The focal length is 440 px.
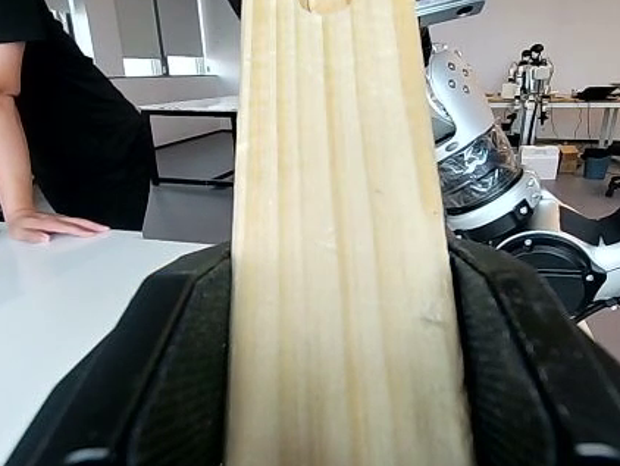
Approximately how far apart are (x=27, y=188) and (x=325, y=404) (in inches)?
39.26

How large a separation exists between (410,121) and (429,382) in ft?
0.164

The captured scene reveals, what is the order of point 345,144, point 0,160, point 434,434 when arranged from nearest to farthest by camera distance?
1. point 434,434
2. point 345,144
3. point 0,160

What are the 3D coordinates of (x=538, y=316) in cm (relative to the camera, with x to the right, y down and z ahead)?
(3.2, 1.2, 6.2)

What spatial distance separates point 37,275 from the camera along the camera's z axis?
740 mm

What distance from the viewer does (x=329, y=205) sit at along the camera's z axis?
0.085m

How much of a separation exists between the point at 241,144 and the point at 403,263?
42 millimetres

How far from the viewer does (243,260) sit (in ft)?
0.275

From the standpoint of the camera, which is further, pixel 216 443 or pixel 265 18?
pixel 265 18

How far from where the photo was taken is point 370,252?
0.264 feet

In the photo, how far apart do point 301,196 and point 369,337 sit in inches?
1.17

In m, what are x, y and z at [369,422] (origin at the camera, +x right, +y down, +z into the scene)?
(0.009, 0.030, 0.071)

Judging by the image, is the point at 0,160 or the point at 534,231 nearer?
the point at 534,231

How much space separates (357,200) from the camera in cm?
8.5

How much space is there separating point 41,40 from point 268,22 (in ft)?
3.384

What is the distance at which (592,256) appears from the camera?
0.293 m

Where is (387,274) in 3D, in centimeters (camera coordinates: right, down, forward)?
(1.4, 0.7, 7.9)

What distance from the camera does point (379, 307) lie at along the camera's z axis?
77 millimetres

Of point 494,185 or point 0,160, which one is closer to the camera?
point 494,185

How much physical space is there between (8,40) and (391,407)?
1.038 metres

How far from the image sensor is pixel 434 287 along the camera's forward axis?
77 millimetres

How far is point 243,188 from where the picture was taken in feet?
0.293

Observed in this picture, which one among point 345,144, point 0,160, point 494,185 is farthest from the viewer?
point 0,160
